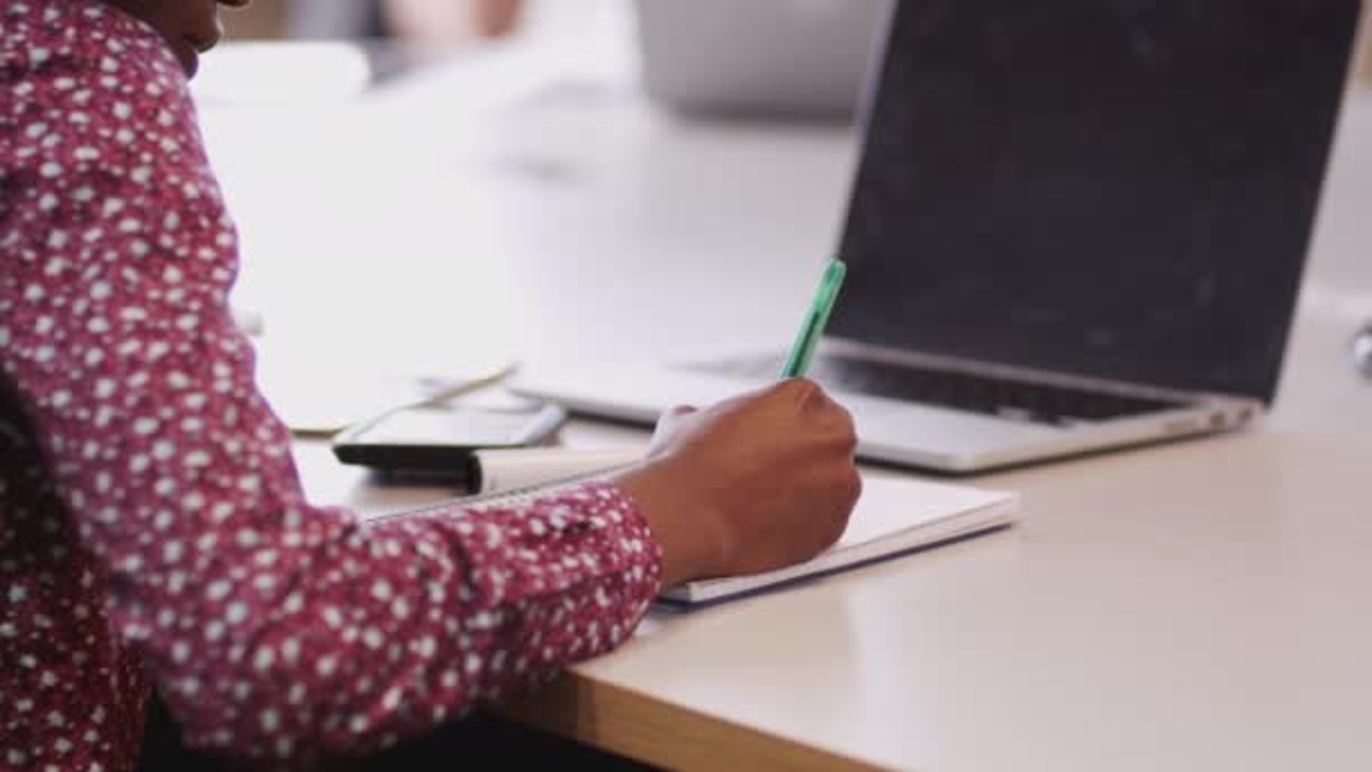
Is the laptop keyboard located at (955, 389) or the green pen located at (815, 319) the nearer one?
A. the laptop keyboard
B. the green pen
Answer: B
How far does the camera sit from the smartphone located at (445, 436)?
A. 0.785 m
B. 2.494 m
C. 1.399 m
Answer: C
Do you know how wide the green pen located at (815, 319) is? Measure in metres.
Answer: 0.010 m
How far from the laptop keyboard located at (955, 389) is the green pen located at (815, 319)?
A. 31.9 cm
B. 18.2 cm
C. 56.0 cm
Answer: A
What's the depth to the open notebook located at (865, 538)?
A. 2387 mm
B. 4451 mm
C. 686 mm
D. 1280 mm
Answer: D
